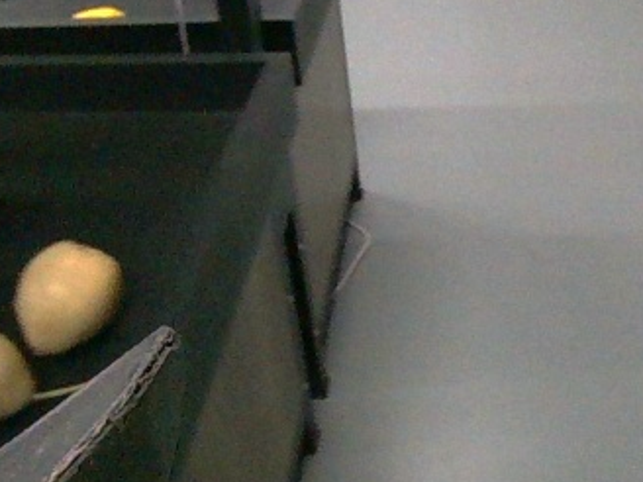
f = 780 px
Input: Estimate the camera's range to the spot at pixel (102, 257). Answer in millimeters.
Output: 746
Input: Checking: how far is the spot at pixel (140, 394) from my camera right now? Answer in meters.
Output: 0.090
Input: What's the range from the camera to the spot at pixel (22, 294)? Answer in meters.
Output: 0.712
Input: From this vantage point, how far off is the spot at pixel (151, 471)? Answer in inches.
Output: 3.7
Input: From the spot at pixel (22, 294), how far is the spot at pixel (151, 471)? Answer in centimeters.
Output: 66.0
